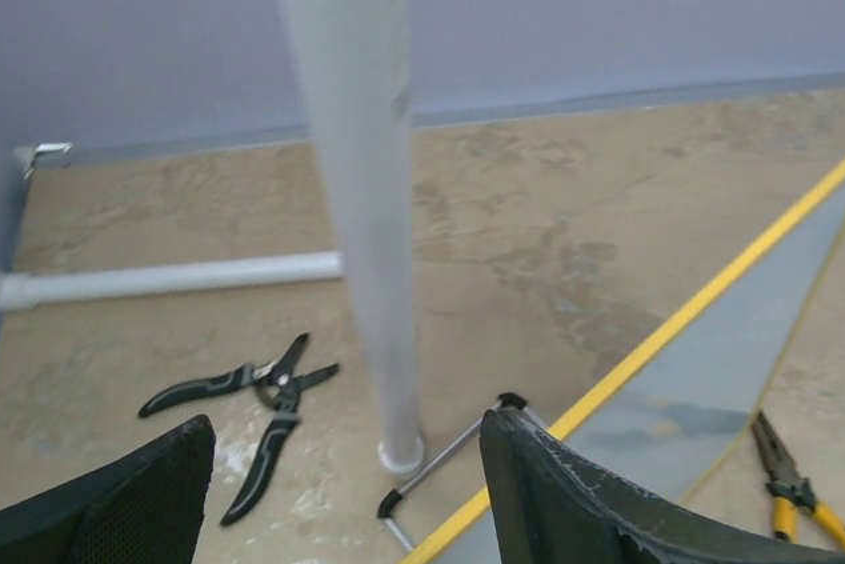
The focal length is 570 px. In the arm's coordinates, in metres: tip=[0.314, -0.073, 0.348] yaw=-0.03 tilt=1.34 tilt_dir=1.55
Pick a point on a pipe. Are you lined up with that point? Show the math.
Pipe: pixel (377, 119)
Going straight down, the gripper lands at: (388, 562)
Gap right in the image: about 0.007 m
Gap up in the image: about 0.054 m
Image right, in the arm's axes = (cos(yaw), sin(yaw)) = (cos(-0.03), sin(-0.03)) = (1.000, -0.030)
Image up, in the arm's axes = (-sin(yaw), cos(yaw)) = (0.030, 1.000)
Move = gap right * image right + gap up * image up = 0.007 * (1.000, -0.030) + 0.054 * (0.030, 1.000) = (0.009, 0.054) m
Target = tip + move = (0.314, -0.073) + (0.009, 0.054) = (0.323, -0.019) m
Distance to move = sqrt(0.009^2 + 0.054^2) = 0.055 m
Lined up (within 0.02 m)? 0.055 >= 0.02, so no
